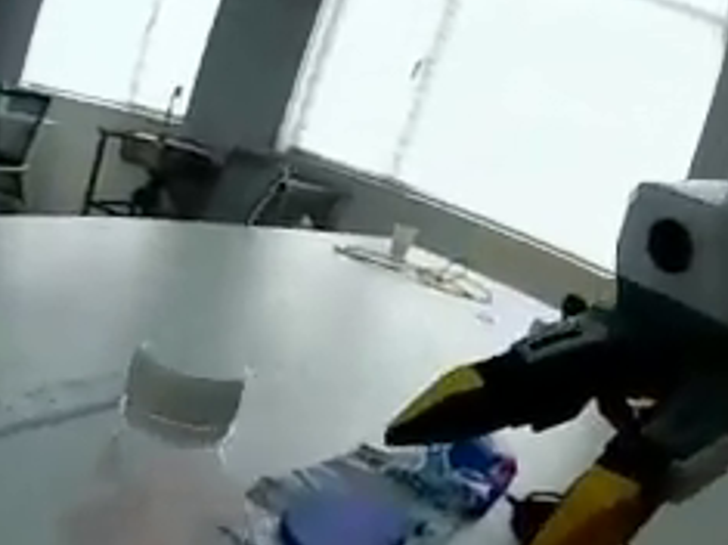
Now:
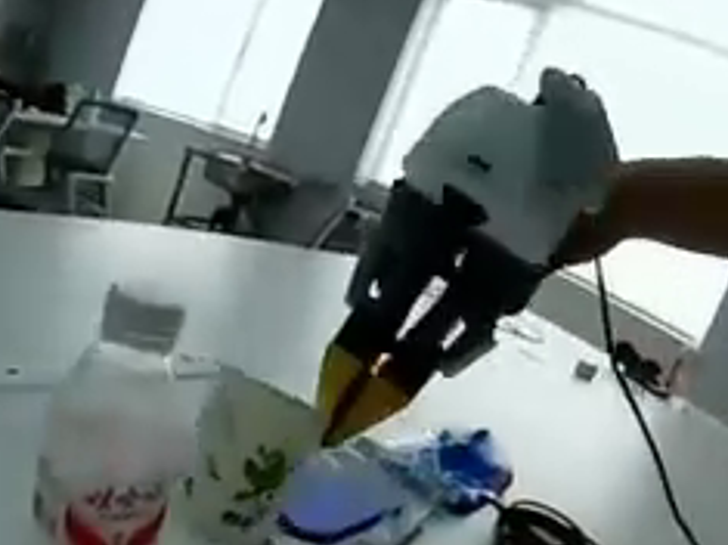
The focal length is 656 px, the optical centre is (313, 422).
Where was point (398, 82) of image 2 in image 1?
[314, 47]
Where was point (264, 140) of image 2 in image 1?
[180, 115]
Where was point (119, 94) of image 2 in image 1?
[27, 80]
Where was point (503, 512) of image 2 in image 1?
[516, 507]
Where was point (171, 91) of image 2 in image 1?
[80, 73]
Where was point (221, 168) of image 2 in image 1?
[138, 147]
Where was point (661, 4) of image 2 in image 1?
out of view
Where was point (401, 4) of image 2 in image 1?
out of view
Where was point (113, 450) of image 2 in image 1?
out of view
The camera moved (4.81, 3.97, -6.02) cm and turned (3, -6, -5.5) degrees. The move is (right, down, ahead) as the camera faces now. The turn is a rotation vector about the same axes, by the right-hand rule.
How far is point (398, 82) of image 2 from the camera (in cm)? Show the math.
In image 1: (314, 47)
Lens distortion: too large to triangulate
Estimated depth ≈ 281.3 cm
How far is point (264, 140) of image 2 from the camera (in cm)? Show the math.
In image 1: (180, 115)
Lens distortion: too large to triangulate
Estimated depth ≈ 332.3 cm
